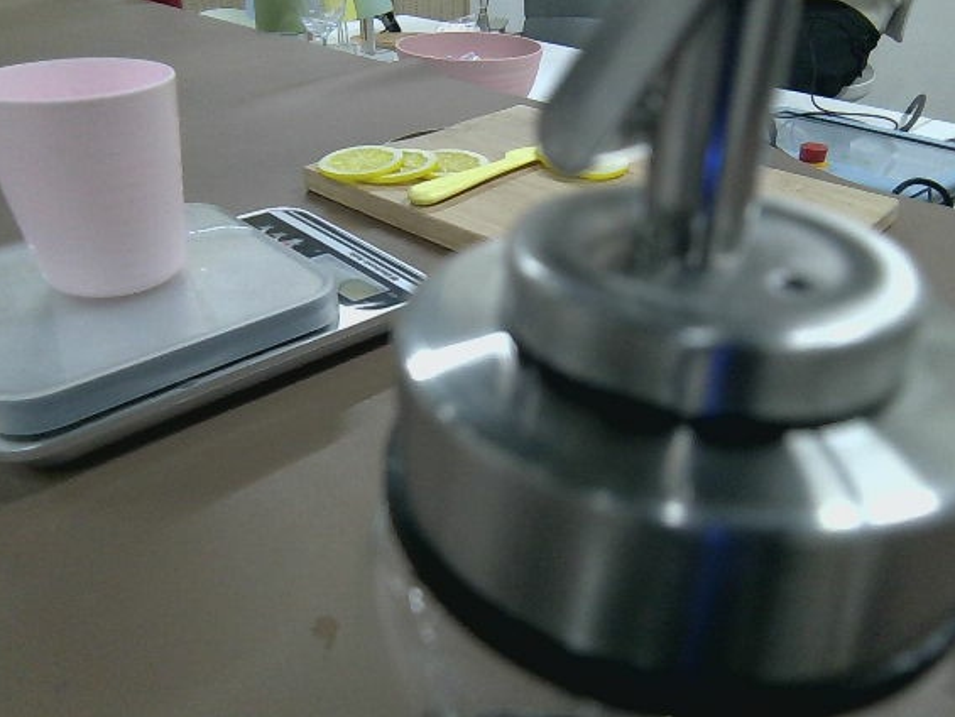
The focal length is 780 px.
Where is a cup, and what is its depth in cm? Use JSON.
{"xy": [76, 132], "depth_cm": 28.0}
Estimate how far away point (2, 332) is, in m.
0.306
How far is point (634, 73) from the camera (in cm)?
10.2
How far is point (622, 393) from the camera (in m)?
0.125
